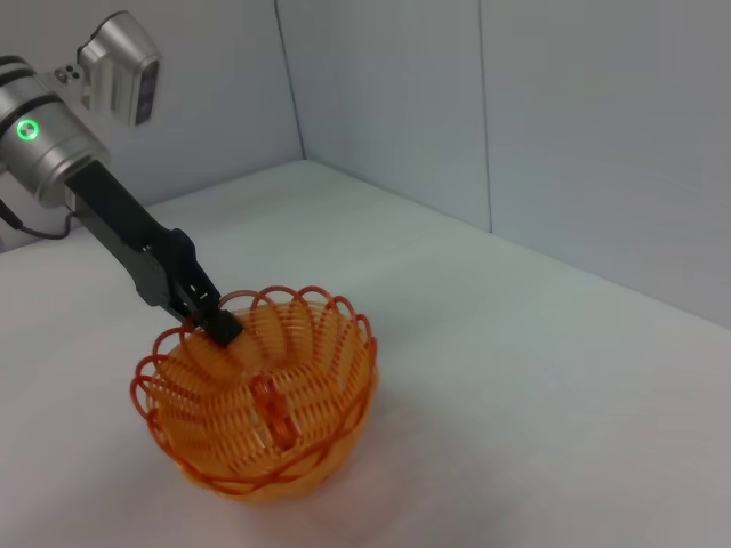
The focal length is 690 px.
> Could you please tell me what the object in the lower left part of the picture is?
It is a round, orange woven basket with a looped rim.
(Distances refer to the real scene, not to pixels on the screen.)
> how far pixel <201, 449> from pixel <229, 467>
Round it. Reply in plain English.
Measured in 3D, the distance from pixel <201, 449> to pixel <229, 467> is 2 cm.
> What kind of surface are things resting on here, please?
They are resting on a plain, smooth white surface.
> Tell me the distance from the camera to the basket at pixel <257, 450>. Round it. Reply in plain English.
Relative to the camera, the basket at pixel <257, 450> sits at a depth of 42 cm.
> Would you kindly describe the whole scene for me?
A silver and black robot arm with a glowing green ring reaches in from the left, with its gripper at the edge of an orange woven basket. Inside the basket is a small reddish-orange item. The basket sits on a white surface with plain, pale panels behind it, and the right side is empty.
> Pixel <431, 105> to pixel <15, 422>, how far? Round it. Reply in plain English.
The direct distance between pixel <431, 105> and pixel <15, 422> works out to 45 cm.
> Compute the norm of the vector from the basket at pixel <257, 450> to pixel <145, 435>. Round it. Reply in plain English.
The distance separating the basket at pixel <257, 450> and pixel <145, 435> is roughly 9 cm.
